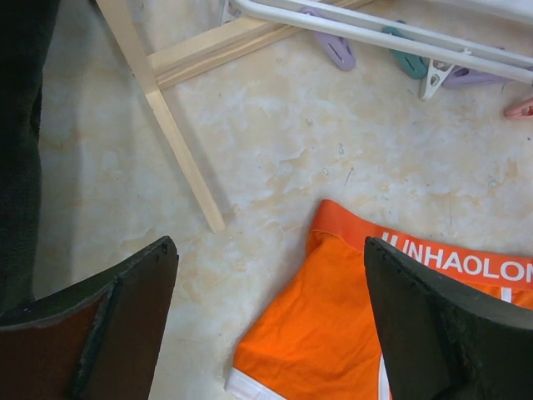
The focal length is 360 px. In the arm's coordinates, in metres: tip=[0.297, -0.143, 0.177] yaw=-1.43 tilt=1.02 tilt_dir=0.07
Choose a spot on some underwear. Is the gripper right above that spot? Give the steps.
Underwear: at (306, 352)
Going straight down, the gripper lands at: (247, 249)
Gap right in the image: about 0.051 m
Gap up in the image: about -0.085 m
Image right, in the arm's axes = (cos(yaw), sin(yaw)) = (cos(-1.43), sin(-1.43)) = (0.140, -0.990)
Image up, in the arm's axes = (-sin(yaw), cos(yaw)) = (0.990, 0.140)
Move = gap right * image right + gap up * image up = 0.051 * (0.140, -0.990) + (-0.085) * (0.990, 0.140) = (-0.077, -0.062) m
Goal = tip + move = (0.297, -0.143) + (-0.077, -0.062) = (0.220, -0.205) m
Length of the move = sqrt((-0.077)^2 + (-0.062)^2) = 0.099 m
Lined up (within 0.02 m)? 0.099 >= 0.02, so no
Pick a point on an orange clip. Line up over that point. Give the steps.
Orange clip: at (522, 112)
Going straight down, the gripper lands at: (247, 249)
Gap right in the image: about 0.265 m
Gap up in the image: about 0.134 m
Image right, in the arm's axes = (cos(yaw), sin(yaw)) = (cos(-1.43), sin(-1.43)) = (0.140, -0.990)
Image up, in the arm's axes = (-sin(yaw), cos(yaw)) = (0.990, 0.140)
Move = gap right * image right + gap up * image up = 0.265 * (0.140, -0.990) + 0.134 * (0.990, 0.140) = (0.170, -0.244) m
Goal = tip + move = (0.297, -0.143) + (0.170, -0.244) = (0.467, -0.387) m
Length of the move = sqrt(0.170^2 + (-0.244)^2) = 0.297 m
Already lined up (within 0.02 m)? 0.297 >= 0.02, so no
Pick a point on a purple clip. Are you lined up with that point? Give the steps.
Purple clip: at (336, 45)
Going straight down, the gripper lands at: (247, 249)
Gap right in the image: about 0.074 m
Gap up in the image: about 0.177 m
Image right, in the arm's axes = (cos(yaw), sin(yaw)) = (cos(-1.43), sin(-1.43)) = (0.140, -0.990)
Image up, in the arm's axes = (-sin(yaw), cos(yaw)) = (0.990, 0.140)
Move = gap right * image right + gap up * image up = 0.074 * (0.140, -0.990) + 0.177 * (0.990, 0.140) = (0.186, -0.048) m
Goal = tip + move = (0.297, -0.143) + (0.186, -0.048) = (0.483, -0.191) m
Length of the move = sqrt(0.186^2 + (-0.048)^2) = 0.192 m
Lined up (within 0.02 m)? 0.192 >= 0.02, so no
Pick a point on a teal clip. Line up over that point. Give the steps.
Teal clip: at (412, 64)
Going straight down, the gripper lands at: (247, 249)
Gap right in the image: about 0.148 m
Gap up in the image: about 0.170 m
Image right, in the arm's axes = (cos(yaw), sin(yaw)) = (cos(-1.43), sin(-1.43)) = (0.140, -0.990)
Image up, in the arm's axes = (-sin(yaw), cos(yaw)) = (0.990, 0.140)
Move = gap right * image right + gap up * image up = 0.148 * (0.140, -0.990) + 0.170 * (0.990, 0.140) = (0.189, -0.123) m
Goal = tip + move = (0.297, -0.143) + (0.189, -0.123) = (0.486, -0.266) m
Length of the move = sqrt(0.189^2 + (-0.123)^2) = 0.225 m
Already lined up (within 0.02 m)? 0.225 >= 0.02, so no
